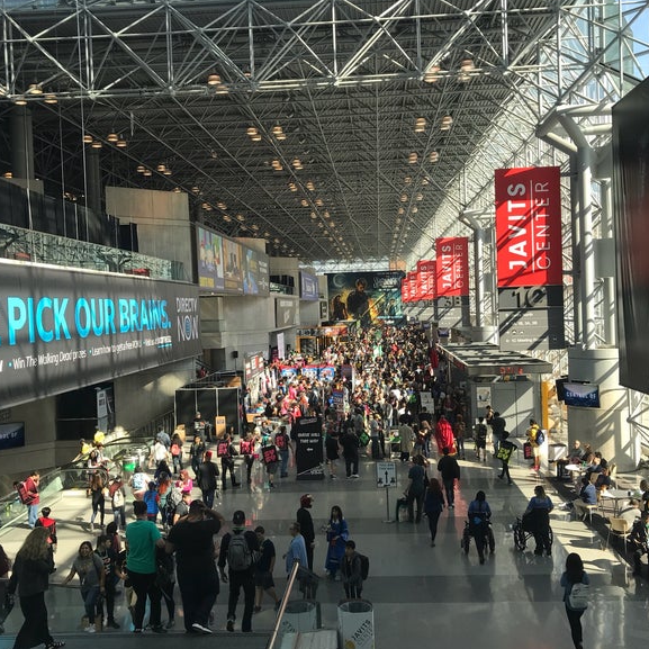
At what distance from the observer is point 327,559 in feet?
34.0

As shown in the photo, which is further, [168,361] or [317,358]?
[317,358]

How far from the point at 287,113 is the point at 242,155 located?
28.6ft

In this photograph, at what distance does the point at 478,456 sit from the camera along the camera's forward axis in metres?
18.9

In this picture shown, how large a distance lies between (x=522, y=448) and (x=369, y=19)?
11659 millimetres

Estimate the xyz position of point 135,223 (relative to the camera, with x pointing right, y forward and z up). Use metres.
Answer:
(-6.25, 25.26, 3.35)

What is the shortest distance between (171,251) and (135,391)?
4779 millimetres

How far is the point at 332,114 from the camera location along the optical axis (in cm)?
3282

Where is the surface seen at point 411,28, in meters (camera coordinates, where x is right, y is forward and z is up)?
(2.65, 23.38, 9.04)

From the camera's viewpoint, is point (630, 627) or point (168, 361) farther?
point (168, 361)

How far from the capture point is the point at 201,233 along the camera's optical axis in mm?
26549

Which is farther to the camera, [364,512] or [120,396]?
[120,396]

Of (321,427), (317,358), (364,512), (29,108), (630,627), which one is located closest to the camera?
(630,627)

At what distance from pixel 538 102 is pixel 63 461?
16820 millimetres

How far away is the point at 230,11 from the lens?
64.6ft

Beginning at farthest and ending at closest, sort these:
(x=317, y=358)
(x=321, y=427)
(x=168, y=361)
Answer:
(x=317, y=358) → (x=168, y=361) → (x=321, y=427)

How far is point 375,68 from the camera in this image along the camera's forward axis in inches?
1028

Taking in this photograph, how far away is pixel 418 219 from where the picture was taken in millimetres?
69179

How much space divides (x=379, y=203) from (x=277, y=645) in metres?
54.3

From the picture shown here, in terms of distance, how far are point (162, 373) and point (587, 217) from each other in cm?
1550

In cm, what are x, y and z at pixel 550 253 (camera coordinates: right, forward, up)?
(512, 1733, 161)

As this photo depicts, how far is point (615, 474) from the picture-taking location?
16737 millimetres

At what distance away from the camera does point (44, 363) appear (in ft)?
41.2
